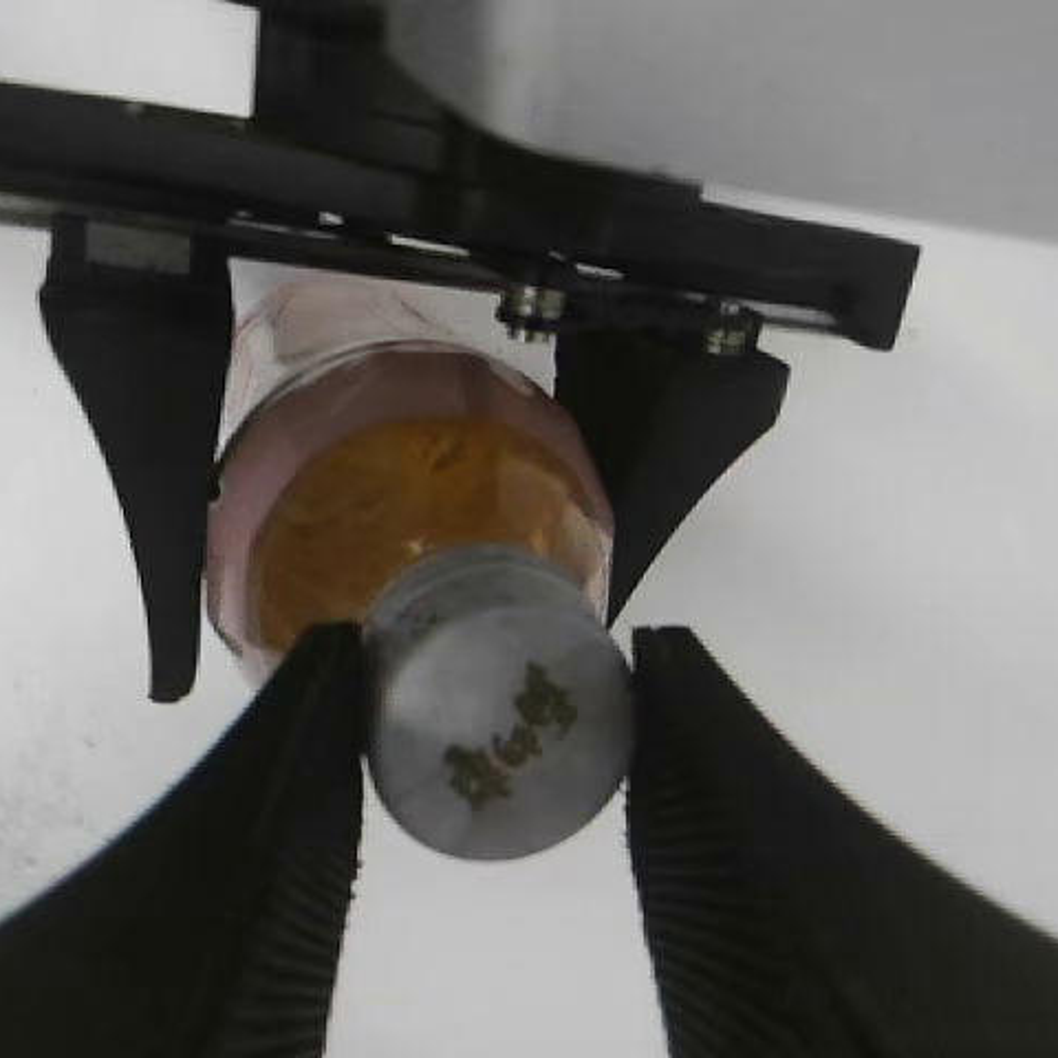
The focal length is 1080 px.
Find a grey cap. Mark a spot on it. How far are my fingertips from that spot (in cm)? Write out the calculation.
Where the fingertips would meet: pixel (502, 714), depth ≈ 12.1 cm
Grey cap: pixel (503, 706), depth ≈ 10.6 cm
Ahead = object depth − fingertip depth = 10.6 − 12.1 = -1.5 cm
Right of the fingertips ≈ 0.0 cm
Down from the fingertips ≈ -0.4 cm
Total distance = √(ahead² + right² + down²) = √((-1.5)² + 0.0² + (-0.4)²) = 1.6 cm
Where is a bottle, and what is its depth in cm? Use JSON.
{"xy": [411, 494], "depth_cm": 13.5}
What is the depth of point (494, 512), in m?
0.137
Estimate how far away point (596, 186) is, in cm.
12.7
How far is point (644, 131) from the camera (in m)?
0.079
